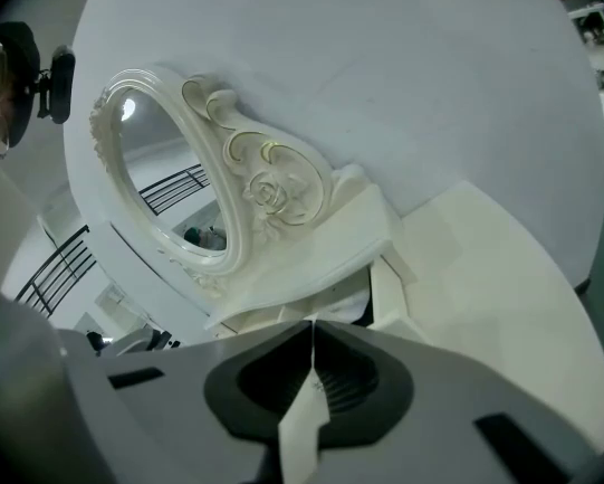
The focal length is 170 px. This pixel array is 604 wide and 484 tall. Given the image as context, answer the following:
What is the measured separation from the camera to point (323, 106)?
0.19 meters

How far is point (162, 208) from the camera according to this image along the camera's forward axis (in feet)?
11.01

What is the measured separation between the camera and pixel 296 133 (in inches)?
8.83

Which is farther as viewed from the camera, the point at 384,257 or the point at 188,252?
the point at 188,252

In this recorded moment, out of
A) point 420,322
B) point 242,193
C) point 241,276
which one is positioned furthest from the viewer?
point 241,276

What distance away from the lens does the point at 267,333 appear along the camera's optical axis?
0.09 meters

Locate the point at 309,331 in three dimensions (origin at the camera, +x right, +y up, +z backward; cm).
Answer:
(0.4, -5.6, -9.9)

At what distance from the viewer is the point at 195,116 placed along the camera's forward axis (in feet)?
0.66

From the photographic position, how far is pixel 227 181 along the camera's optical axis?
10.27 inches

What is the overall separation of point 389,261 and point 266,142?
0.21 metres

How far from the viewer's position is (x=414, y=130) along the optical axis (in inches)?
6.58

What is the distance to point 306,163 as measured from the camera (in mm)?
211

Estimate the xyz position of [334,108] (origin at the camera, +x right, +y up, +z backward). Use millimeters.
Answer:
(42, 180, -186)

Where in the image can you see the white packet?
[299,429]

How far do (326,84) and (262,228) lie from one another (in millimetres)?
258

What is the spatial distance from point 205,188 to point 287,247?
4874 millimetres

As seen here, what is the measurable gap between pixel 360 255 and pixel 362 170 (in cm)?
14.8

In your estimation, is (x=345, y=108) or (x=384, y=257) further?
(x=345, y=108)
